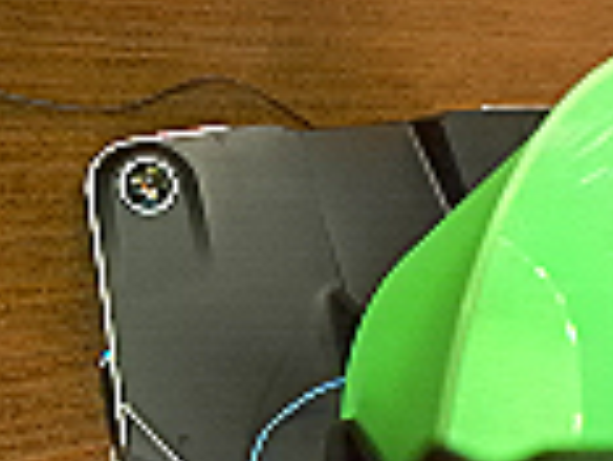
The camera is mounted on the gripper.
Query: What distance separates the surface at column 290, row 311 from the camera in metres? Number only.
Result: 0.461
Query: Camera-to-green bowl located at column 578, row 290 range in metres? Number only.
Result: 0.183
Query: Distance of the surface at column 322, row 238 from camera < 1.1 meters? True or false?
Result: true
Query: How far from the camera would you say the surface at column 563, row 432 is in metres? Number only.
Result: 0.176
Query: The surface at column 149, row 390 — depth in metres? Number only.
Result: 0.406
Query: How far is the surface at column 400, row 170 from where the picture was taken in metres? Number only.
Result: 0.626
Query: The surface at column 400, row 170 is how far from the green bowl located at column 578, row 290 in metres? Number only.
Result: 0.455
Query: the depth at the surface at column 144, row 343 in metres? Number only.
Result: 0.418
